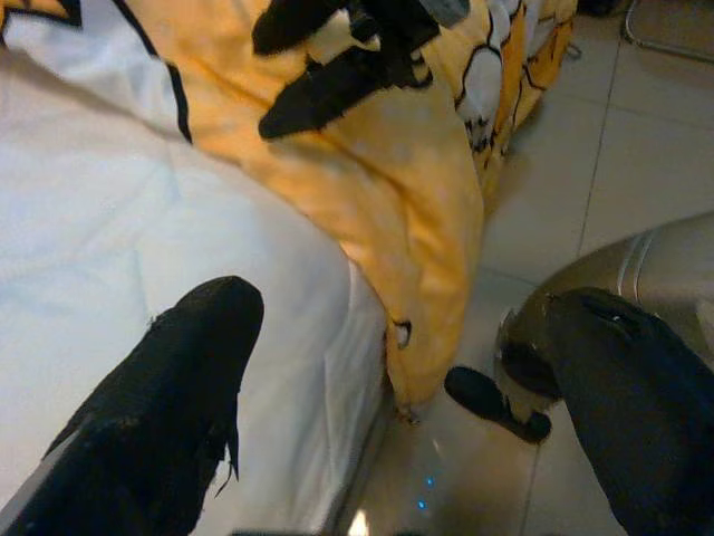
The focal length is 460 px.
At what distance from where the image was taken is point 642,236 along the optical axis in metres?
0.33

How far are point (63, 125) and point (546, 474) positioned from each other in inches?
31.13

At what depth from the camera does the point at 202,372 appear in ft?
0.24

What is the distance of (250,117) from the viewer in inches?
10.83

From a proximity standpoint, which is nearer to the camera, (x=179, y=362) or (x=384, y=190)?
(x=179, y=362)

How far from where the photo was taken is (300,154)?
0.906ft

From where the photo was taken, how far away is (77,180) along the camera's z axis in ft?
0.88

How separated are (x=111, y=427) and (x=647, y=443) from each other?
7.5cm

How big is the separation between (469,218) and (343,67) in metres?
0.19

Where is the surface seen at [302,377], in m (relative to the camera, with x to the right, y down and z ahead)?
(-0.035, 0.062, 0.261)

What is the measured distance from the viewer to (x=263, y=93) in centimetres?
27.6

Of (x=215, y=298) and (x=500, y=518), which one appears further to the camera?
(x=500, y=518)

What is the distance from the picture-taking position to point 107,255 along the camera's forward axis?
248 millimetres

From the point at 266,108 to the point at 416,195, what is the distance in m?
0.12

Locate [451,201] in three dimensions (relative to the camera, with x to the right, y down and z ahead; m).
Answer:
(0.066, -0.052, 0.348)

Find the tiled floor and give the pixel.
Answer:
(558, 168)

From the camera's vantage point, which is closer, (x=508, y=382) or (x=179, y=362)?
(x=179, y=362)

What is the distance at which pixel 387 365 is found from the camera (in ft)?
1.32
